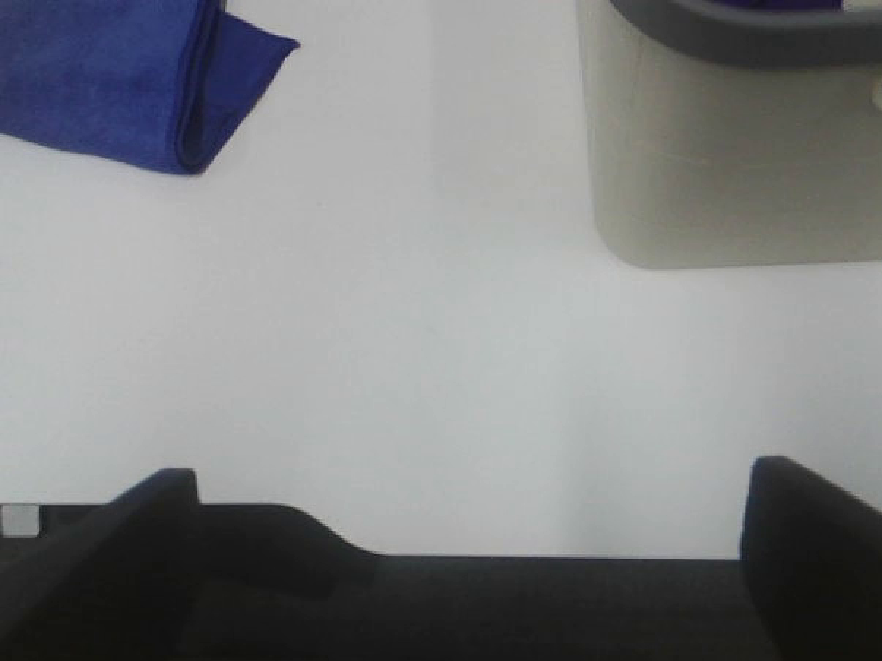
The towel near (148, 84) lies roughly 39.1 cm from the fingertips.
